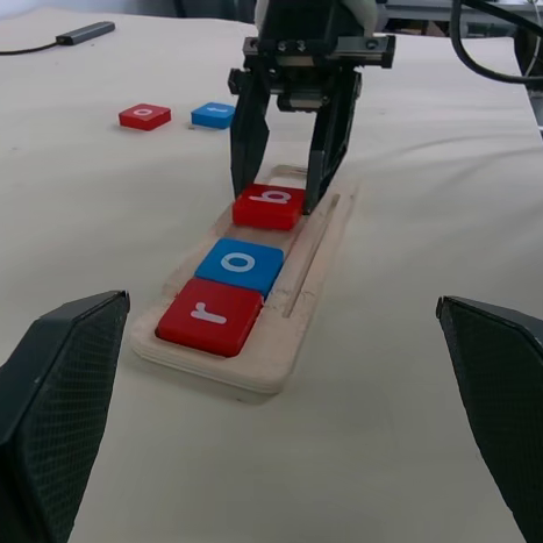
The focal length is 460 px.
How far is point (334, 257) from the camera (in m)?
0.229
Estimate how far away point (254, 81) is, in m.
0.241
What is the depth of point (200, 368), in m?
0.168
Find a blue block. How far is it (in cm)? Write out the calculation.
Pixel: (250, 266)
Endpoints: (209, 254), (277, 274)
Size in the image = √((277 - 209)² + (274 - 254)²) = 71 px
Actual size ≈ 3.4 cm
Depth = focal length × actual size / size in the image = 460 × 3.4 / 71 = 22.0 cm
